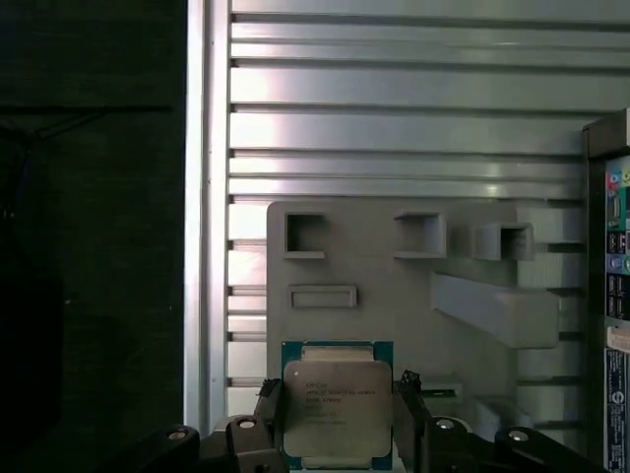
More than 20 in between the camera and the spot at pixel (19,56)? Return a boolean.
True
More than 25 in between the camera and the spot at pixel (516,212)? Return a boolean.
False
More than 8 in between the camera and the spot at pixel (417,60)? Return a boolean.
True
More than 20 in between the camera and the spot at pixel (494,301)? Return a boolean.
False
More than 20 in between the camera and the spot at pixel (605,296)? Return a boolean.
False
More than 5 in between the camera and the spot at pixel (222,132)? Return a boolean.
True
